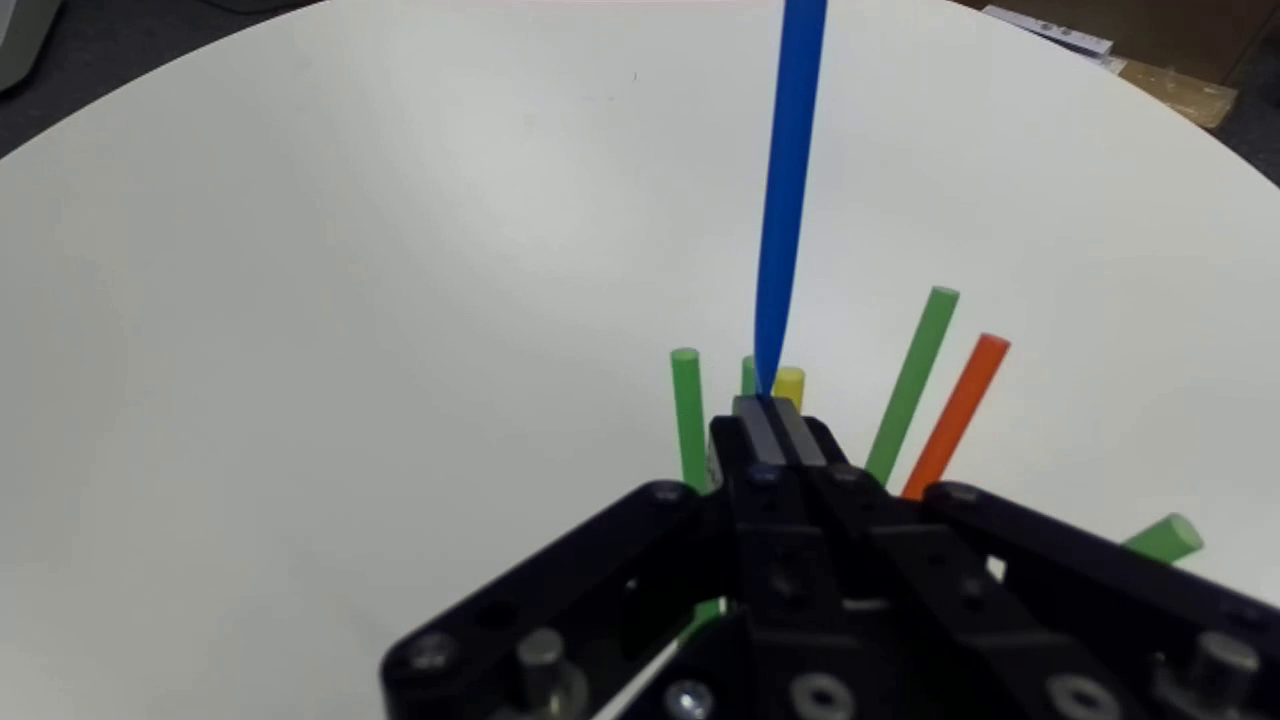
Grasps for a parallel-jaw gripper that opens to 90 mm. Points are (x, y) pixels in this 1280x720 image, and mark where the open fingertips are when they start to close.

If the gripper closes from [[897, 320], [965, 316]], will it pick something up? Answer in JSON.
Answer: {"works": true}

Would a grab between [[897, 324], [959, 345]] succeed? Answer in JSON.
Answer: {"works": true}

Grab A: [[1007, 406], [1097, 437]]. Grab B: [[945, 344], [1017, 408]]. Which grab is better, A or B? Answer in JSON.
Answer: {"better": "B", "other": "misses"}

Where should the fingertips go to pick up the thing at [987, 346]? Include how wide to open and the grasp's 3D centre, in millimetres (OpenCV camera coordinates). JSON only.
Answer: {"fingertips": [[936, 369], [1003, 399]], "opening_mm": 36, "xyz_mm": [186, 14, 376]}

